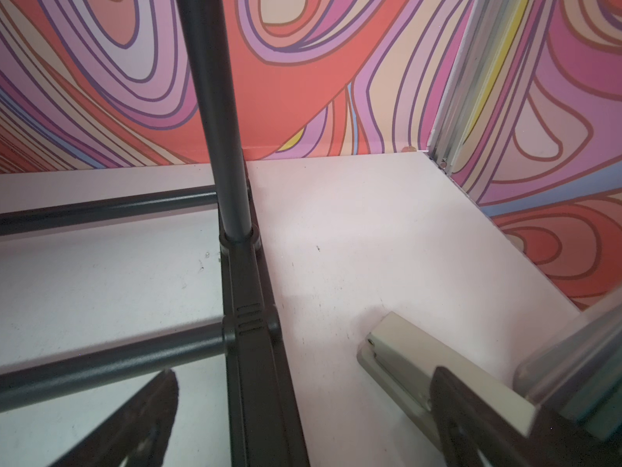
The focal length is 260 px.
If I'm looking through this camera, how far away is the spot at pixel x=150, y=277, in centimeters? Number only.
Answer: 23.1
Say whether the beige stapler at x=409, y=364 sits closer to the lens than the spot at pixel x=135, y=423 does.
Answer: No
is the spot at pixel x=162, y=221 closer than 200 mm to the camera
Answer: No
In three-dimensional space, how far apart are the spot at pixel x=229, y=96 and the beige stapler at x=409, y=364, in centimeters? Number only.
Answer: 17.7
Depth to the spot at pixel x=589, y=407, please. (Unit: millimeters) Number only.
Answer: 115
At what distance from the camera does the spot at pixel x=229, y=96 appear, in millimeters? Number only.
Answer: 149
